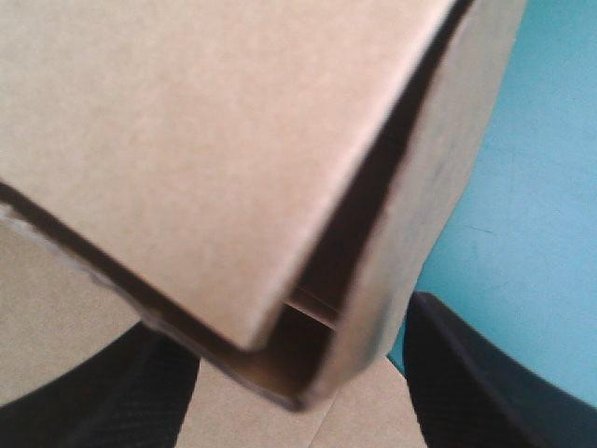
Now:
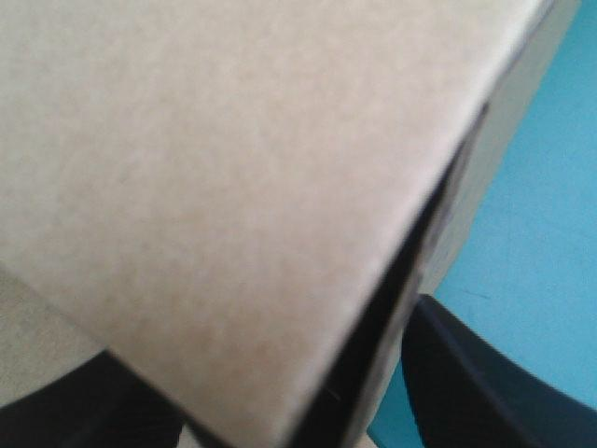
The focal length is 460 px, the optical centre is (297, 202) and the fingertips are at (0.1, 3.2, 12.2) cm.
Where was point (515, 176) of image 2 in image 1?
[518, 117]
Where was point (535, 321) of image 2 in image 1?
[537, 252]
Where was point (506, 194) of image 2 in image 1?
[510, 135]
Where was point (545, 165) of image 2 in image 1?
[547, 105]
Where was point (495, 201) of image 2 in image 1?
[499, 141]
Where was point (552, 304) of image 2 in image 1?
[553, 237]
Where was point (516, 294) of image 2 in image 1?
[519, 228]
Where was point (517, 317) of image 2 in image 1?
[519, 249]
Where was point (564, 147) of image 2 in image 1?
[567, 88]
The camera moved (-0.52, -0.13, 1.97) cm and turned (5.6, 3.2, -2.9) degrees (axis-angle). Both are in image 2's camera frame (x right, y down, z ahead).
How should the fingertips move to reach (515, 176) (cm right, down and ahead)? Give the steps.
Same point in image 1: (518, 117)
Lens distortion: small
Corrected for the turn = (518, 117) rotated by (-5.6, -3.2, 2.9) degrees = (488, 175)
Disparity in x = 488 - 515 = -27 px
Pixels from centre = 488 - 297 = 191 px
Depth = (focal length * move right - pixels from centre * move ahead) / disparity = (460 * (-0.52) - 191 * 1.97) / (-27) = (-239.2 - 376.27) / (-27) = -615.47 / (-27) = 22.8 cm
Right of the camera = (x - centre x) * depth / focal length = (515 - 297) * 22.8 / 460 = 10.8 cm
Down from the camera = (y - centre y) * depth / focal length = (176 - 202) * 22.8 / 460 = -1.3 cm
Offset = (right, down, depth) - fingertips = (10.8, -1.3, 22.8) - (0.1, 3.2, 12.2) = (10.7, -4.5, 10.6) cm
Is that point where the fingertips would close? no
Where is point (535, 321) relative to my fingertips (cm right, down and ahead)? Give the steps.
Same point in image 1: (537, 252)
Lens distortion: small
Corrected for the turn = (537, 252) rotated by (-5.6, -3.2, 2.9) degrees = (505, 308)
Disparity in x = 505 - 535 = -30 px
Pixels from centre = 505 - 297 = 208 px
Depth = (focal length * move right - pixels from centre * move ahead) / disparity = (460 * (-0.52) - 208 * 1.97) / (-30) = (-239.2 - 409.76) / (-30) = -648.96 / (-30) = 21.6 cm
Right of the camera = (x - centre x) * depth / focal length = (535 - 297) * 21.6 / 460 = 11.2 cm
Down from the camera = (y - centre y) * depth / focal length = (321 - 202) * 21.6 / 460 = 5.6 cm
Offset = (right, down, depth) - fingertips = (11.2, 5.6, 21.6) - (0.1, 3.2, 12.2) = (11.1, 2.4, 9.4) cm
Is that point where the fingertips would close? no
